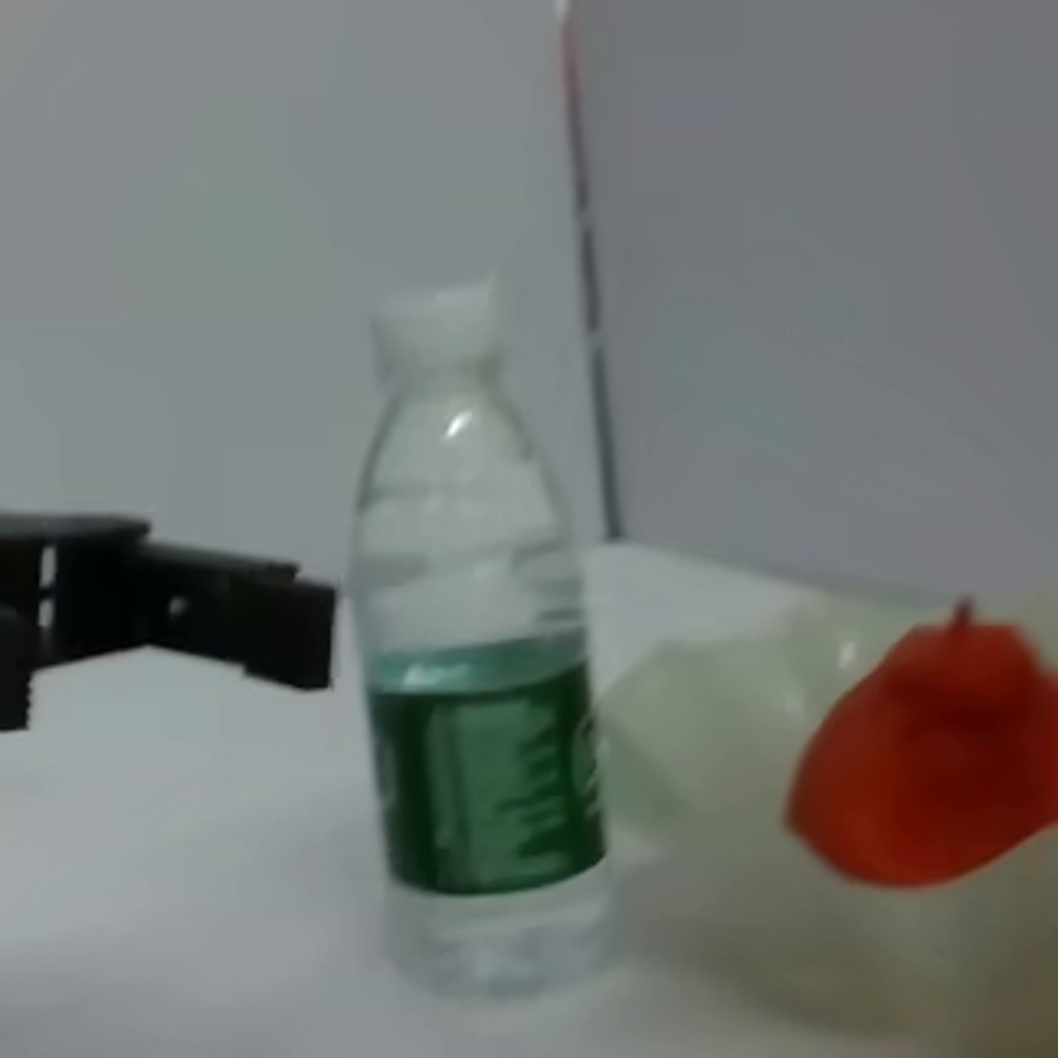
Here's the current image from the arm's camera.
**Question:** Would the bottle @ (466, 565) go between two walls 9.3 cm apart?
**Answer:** yes

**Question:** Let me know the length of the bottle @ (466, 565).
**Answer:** 18.0 cm

